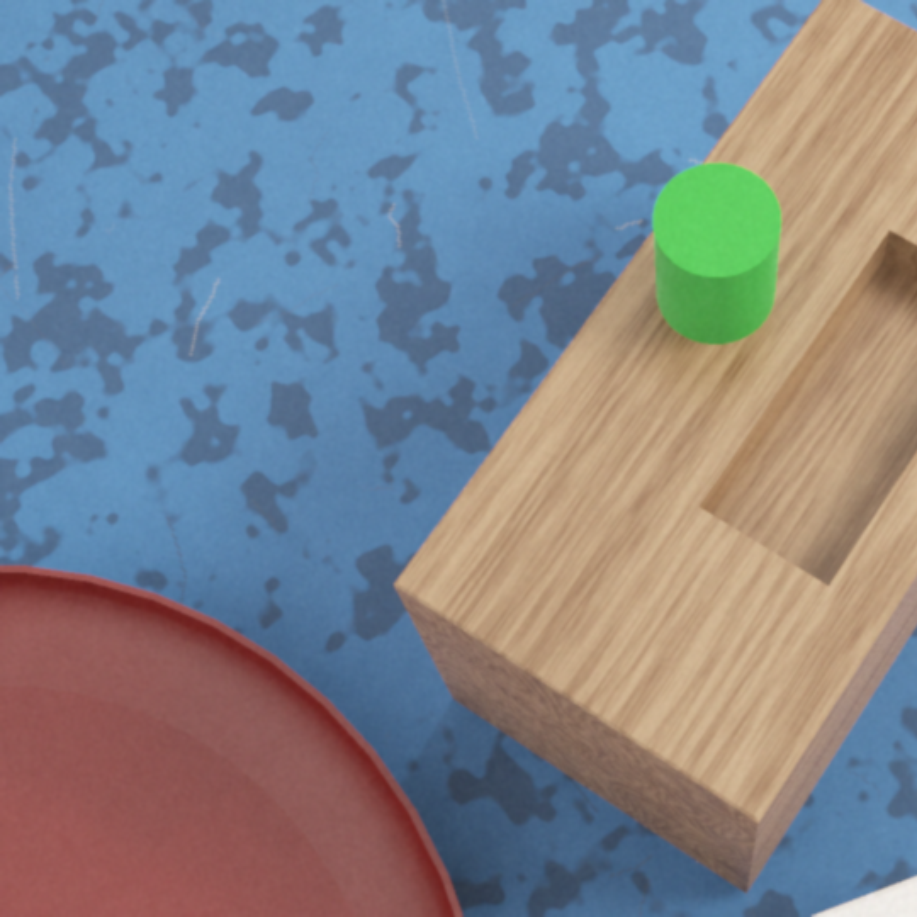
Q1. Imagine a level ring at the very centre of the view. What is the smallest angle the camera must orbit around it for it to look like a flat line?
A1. 68 degrees

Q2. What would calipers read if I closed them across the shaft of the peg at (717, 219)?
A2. 0.020 m

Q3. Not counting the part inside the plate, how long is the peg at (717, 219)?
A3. 0.025 m

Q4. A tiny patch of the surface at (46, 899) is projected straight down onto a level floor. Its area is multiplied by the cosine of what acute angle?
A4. 0 degrees

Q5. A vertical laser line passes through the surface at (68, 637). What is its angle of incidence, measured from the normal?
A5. 25 degrees

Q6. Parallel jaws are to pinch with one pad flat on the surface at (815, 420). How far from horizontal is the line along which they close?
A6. 90 degrees

